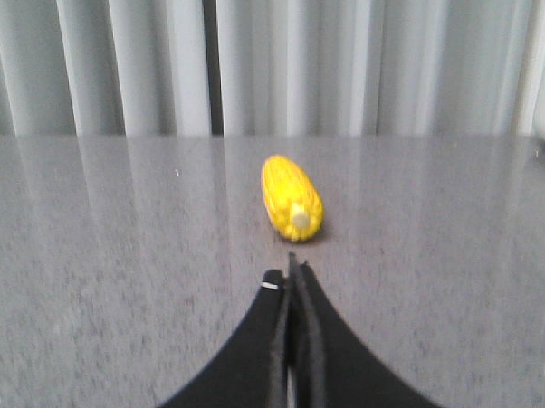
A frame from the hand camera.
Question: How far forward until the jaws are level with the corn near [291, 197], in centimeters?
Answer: 26.6 centimeters.

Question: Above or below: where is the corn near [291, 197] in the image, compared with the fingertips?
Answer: Above.

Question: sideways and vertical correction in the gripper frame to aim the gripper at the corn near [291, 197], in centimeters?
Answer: Right by 0.4 centimeters / down by 8.2 centimeters.

